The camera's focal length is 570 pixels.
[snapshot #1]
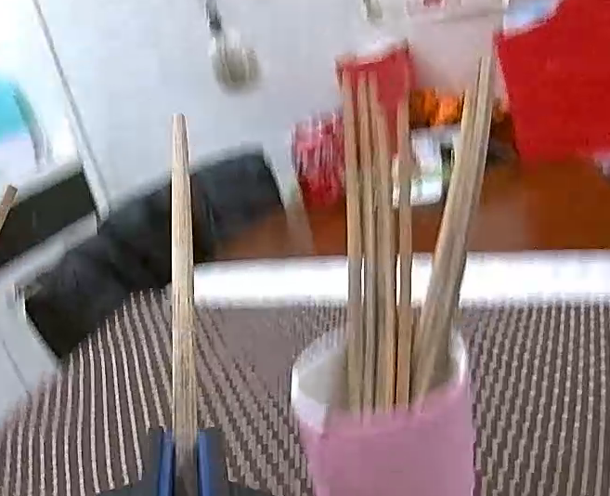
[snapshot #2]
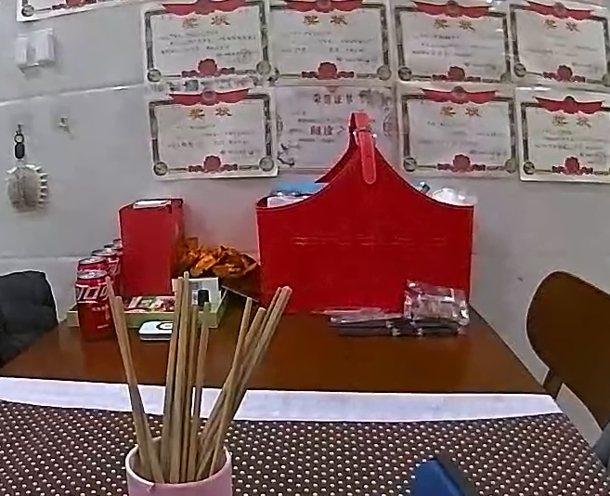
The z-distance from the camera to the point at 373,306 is 108 centimetres.
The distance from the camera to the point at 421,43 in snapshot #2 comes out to 117 centimetres.
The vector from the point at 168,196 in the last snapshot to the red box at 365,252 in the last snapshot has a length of 47 centimetres.
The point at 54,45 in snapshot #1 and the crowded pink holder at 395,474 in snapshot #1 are 145 centimetres apart.
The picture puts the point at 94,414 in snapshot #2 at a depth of 67 centimetres.
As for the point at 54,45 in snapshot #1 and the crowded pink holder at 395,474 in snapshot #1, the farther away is the point at 54,45 in snapshot #1.
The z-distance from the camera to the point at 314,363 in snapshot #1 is 27 centimetres.
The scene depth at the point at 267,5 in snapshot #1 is 109 centimetres.
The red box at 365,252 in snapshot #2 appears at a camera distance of 105 centimetres.
